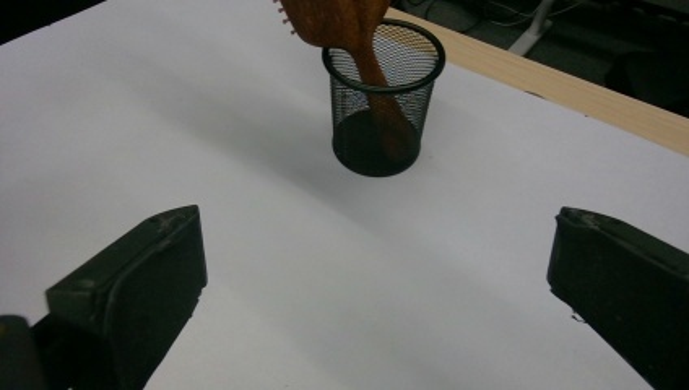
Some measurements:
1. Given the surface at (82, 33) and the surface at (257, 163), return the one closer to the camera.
The surface at (257, 163).
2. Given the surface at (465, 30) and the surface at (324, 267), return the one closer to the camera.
The surface at (324, 267).
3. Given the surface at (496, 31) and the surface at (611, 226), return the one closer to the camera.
The surface at (611, 226).
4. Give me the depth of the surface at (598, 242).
0.07 meters.
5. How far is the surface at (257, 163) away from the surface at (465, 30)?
1.57 meters.
